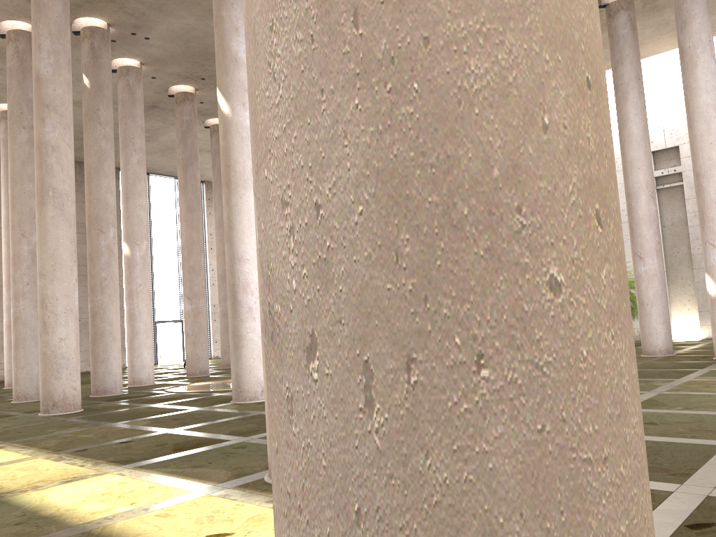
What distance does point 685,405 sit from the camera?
28.9 ft

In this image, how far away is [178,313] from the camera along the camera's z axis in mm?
34797

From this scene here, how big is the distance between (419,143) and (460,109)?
0.09m

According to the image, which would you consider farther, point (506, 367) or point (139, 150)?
point (139, 150)

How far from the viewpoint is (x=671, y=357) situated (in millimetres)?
16444

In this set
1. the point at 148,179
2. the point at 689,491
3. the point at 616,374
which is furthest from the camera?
the point at 148,179

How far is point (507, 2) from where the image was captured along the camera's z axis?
108cm

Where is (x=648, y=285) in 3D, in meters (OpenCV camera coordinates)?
(8.10, 0.48, 17.28)

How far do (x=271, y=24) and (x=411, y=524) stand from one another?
3.15ft

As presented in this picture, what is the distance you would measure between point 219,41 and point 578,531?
46.0 feet

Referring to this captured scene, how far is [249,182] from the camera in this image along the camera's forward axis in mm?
13290

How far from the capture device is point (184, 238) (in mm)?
22139

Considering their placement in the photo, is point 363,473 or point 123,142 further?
point 123,142

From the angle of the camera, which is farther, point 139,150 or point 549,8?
point 139,150

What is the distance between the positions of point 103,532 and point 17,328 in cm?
1379

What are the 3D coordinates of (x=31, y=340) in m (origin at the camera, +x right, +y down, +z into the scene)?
(-8.77, 1.94, 16.64)

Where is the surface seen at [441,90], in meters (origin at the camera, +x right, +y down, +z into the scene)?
(0.14, -0.30, 1.05)

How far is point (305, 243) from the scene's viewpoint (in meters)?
1.14

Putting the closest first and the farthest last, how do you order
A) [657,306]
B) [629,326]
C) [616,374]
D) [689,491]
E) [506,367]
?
[506,367]
[616,374]
[629,326]
[689,491]
[657,306]

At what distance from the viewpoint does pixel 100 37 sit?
17.5 metres

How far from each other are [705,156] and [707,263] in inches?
104

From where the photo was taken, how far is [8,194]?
22888 millimetres

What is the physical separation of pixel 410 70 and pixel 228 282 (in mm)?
12429
